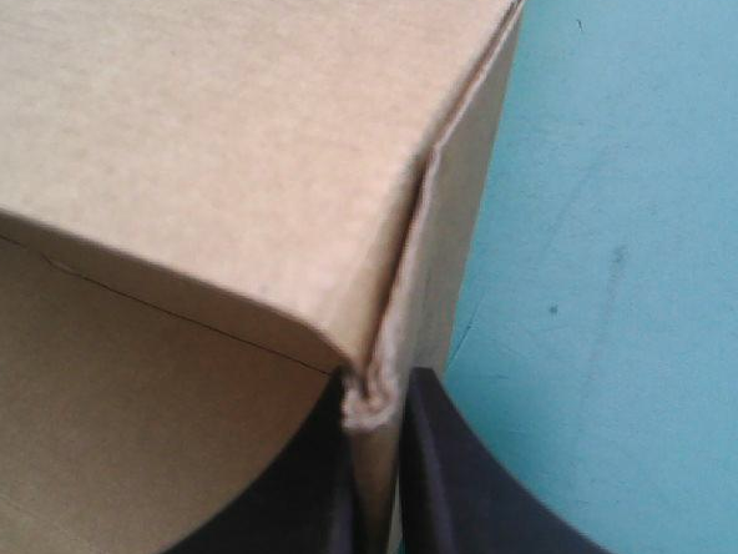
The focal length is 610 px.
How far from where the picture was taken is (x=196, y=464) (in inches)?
8.85

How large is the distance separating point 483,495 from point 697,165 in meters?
0.239

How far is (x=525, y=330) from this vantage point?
0.258 meters

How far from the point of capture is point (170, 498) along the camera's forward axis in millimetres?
226

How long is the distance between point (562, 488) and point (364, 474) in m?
0.164

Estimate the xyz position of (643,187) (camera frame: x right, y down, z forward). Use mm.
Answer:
(120, -39, 268)

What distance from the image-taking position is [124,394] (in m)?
0.231

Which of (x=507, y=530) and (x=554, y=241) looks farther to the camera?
(x=554, y=241)

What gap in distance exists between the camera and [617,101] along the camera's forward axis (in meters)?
0.288

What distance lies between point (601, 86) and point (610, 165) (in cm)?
4.5

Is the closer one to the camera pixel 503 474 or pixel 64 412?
pixel 503 474

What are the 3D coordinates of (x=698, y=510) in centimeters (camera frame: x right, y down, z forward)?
(11.4, 8.1, 21.7)

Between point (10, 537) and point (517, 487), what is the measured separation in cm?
23.4

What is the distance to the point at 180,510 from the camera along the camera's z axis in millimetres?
226

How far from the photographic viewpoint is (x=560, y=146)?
0.287 metres

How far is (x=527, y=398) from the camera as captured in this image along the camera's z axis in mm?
247

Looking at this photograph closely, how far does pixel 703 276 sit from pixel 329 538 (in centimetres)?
22.8

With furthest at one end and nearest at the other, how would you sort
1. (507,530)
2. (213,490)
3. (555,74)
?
1. (555,74)
2. (213,490)
3. (507,530)

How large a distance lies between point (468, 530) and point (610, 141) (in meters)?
0.251

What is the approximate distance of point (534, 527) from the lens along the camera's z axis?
0.071 metres

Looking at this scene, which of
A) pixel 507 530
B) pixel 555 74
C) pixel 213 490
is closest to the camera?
pixel 507 530

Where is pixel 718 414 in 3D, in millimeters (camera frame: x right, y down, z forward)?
(127, 50, 227)

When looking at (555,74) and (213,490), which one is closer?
(213,490)
